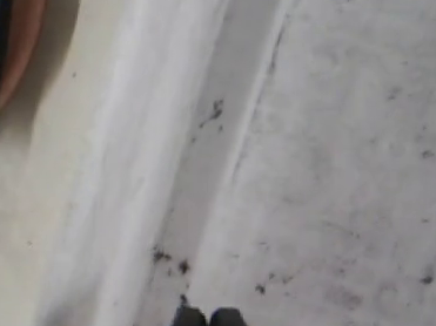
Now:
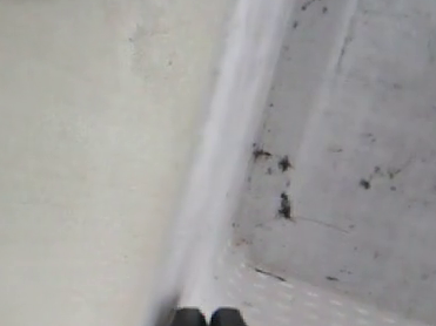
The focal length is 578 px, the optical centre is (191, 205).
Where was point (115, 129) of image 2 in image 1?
out of view
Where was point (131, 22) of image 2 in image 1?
out of view
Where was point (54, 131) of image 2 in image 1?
out of view
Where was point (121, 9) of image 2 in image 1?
out of view
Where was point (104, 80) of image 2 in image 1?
out of view
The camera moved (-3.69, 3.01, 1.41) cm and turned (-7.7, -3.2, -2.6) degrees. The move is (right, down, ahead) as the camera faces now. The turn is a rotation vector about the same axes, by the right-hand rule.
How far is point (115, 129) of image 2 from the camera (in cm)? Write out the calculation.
In image 1: out of view, so can't triangulate
Depth by eye ~ 19.6 cm
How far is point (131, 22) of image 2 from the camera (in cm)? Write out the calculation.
In image 1: out of view, so can't triangulate
Depth by eye ~ 18.5 cm
